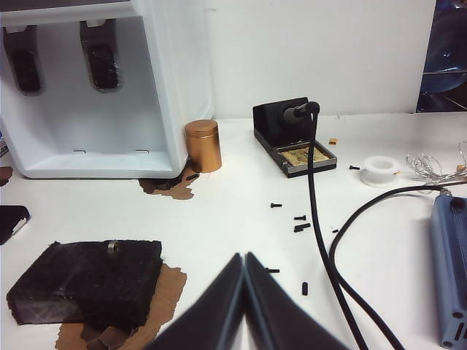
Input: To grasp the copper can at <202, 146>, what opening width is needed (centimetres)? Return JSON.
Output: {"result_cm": 4.5}
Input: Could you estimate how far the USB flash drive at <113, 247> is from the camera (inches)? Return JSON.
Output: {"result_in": 11.6}
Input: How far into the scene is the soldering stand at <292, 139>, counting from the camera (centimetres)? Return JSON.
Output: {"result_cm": 51.5}
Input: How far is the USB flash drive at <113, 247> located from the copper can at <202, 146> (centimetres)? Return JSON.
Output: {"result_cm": 20.3}
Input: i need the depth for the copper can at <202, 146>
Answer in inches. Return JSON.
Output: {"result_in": 18.0}
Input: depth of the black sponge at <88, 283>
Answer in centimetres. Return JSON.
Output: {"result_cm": 27.1}
